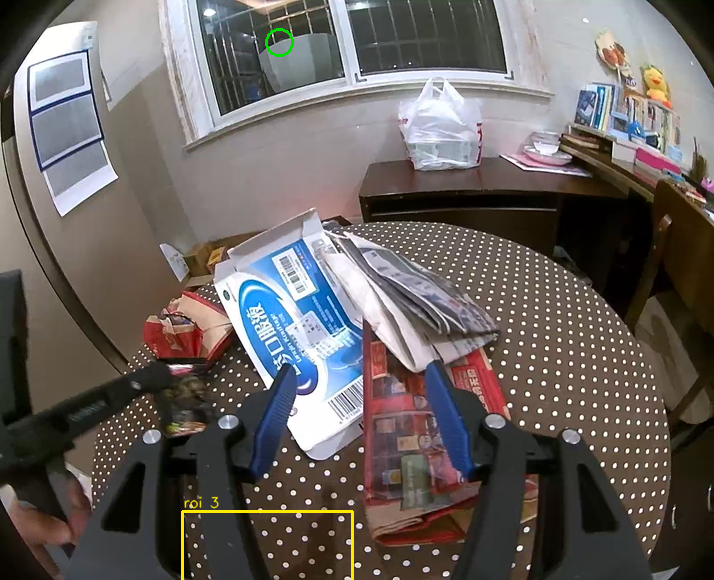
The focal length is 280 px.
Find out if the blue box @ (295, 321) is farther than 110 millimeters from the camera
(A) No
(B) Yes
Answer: B
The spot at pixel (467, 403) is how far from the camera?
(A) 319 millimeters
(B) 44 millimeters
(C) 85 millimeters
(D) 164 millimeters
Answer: C
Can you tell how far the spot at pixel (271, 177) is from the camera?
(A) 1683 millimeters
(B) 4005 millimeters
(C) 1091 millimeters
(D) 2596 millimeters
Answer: C
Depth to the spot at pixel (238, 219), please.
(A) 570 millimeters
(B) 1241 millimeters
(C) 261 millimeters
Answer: B
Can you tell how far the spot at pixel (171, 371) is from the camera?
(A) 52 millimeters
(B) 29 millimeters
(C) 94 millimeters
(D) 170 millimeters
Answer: D
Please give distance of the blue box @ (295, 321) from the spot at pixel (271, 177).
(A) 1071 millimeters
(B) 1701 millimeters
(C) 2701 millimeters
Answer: A
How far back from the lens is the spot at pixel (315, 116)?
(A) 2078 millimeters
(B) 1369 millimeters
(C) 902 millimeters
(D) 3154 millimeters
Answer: C
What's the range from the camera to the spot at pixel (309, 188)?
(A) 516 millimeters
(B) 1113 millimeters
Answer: B
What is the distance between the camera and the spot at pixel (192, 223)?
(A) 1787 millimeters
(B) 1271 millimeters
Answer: B
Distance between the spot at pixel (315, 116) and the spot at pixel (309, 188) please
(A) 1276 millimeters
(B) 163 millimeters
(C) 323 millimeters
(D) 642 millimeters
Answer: C
